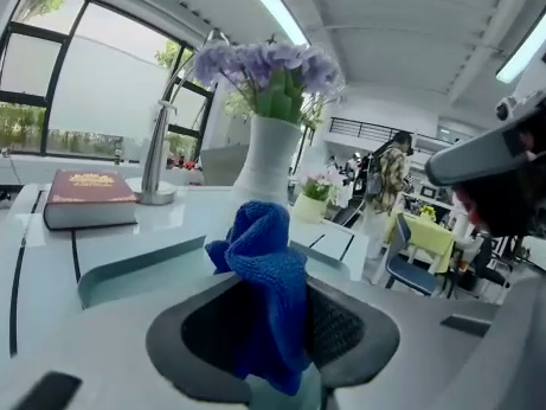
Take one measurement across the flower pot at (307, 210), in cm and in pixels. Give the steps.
Actual span ≈ 9.9 cm
Edges: (295, 205), (323, 214)
Apparent span = √((323 − 295)² + (214 − 205)²) = 29 px
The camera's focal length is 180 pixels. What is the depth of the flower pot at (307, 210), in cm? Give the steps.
Depth = focal length × actual span / apparent span = 180 × 9.9 / 29 = 61.4 cm
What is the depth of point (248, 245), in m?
0.086
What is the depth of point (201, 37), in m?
2.410
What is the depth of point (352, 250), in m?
0.420
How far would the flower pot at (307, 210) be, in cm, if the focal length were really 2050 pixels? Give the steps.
Depth = focal length × actual span / apparent span = 2050 × 9.9 / 29 = 699.8 cm
